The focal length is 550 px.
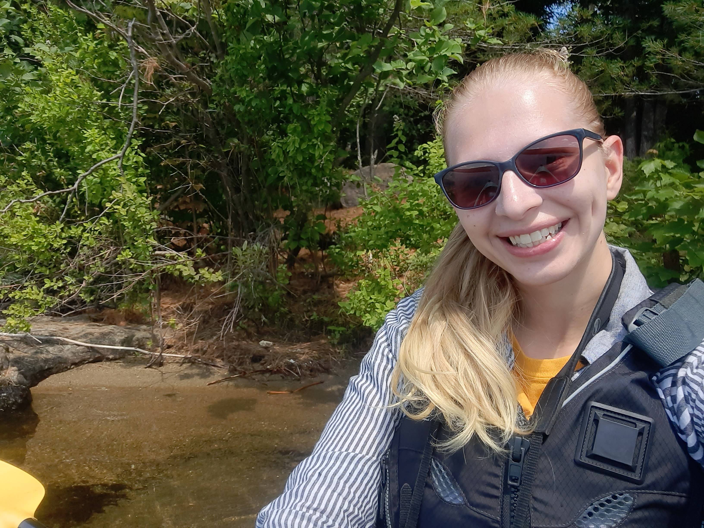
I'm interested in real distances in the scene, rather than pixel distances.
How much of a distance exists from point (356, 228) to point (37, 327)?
3033mm

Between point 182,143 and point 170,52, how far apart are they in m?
0.96

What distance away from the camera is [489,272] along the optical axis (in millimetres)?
1546

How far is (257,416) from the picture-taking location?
13.2 ft

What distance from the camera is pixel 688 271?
104 inches

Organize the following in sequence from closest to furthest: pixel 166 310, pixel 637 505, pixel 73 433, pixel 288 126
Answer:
pixel 637 505 < pixel 73 433 < pixel 288 126 < pixel 166 310

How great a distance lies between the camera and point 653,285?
2605 millimetres

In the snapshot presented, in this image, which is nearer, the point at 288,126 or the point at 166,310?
the point at 288,126

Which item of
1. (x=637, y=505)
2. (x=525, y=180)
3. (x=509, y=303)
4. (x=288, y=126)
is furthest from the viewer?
(x=288, y=126)

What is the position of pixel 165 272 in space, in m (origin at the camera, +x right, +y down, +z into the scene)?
(-1.70, 0.07, 5.00)

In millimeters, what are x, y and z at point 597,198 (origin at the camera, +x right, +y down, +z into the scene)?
(575, -154, 1283)

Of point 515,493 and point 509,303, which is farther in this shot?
point 509,303

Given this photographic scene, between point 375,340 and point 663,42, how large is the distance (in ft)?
18.0

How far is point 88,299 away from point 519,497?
4138mm

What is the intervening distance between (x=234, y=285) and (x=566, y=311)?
424 centimetres

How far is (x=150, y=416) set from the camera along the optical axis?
3.99 meters

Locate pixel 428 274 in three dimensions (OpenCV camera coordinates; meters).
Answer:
(0.25, 0.04, 1.83)

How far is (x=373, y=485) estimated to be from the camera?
1.33 metres

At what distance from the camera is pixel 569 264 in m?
1.28

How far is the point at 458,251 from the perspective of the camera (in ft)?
5.22

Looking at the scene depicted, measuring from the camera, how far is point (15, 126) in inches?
211

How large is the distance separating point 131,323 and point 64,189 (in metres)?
1.65

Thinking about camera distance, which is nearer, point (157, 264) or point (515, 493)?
point (515, 493)
